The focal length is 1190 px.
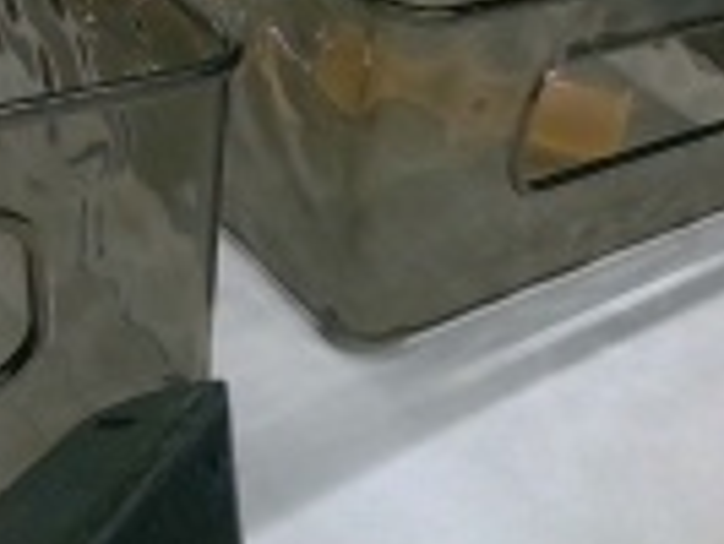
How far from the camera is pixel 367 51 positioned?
205mm

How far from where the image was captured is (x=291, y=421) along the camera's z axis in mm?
229

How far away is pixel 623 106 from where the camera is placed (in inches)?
10.84

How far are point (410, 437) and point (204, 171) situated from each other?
0.236 ft

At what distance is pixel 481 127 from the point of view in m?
0.224

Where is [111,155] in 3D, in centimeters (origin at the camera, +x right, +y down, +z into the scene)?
(-3.3, -1.6, 17.3)

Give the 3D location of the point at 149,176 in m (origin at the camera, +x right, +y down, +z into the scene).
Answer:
(-0.029, -0.013, 0.180)

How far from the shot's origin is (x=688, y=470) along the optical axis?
0.229 metres

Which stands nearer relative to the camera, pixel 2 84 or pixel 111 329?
pixel 111 329

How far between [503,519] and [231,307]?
0.075 m

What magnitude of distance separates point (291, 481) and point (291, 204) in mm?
57

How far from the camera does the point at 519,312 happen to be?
0.863 ft

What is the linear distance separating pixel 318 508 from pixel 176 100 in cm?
7.8

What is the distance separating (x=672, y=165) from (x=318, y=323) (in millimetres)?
92

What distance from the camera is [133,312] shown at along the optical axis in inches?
7.64

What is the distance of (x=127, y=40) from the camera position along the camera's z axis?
206mm

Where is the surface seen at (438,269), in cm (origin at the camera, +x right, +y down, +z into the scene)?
(1.6, 0.0, 24.3)

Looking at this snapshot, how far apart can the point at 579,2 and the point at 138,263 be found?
0.092 meters

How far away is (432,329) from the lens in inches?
10.01
